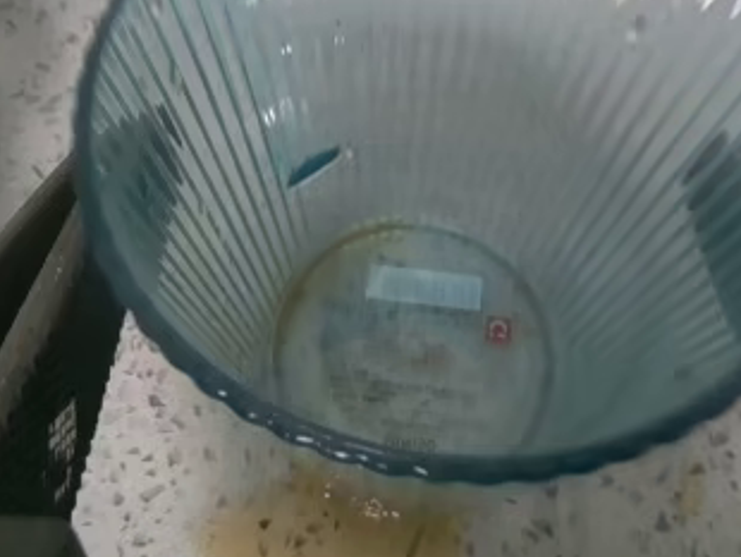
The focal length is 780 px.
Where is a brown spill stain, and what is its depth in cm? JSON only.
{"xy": [311, 539], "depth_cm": 16.1}
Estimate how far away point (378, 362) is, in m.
0.173
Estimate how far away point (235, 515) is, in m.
0.163
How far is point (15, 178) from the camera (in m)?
0.202
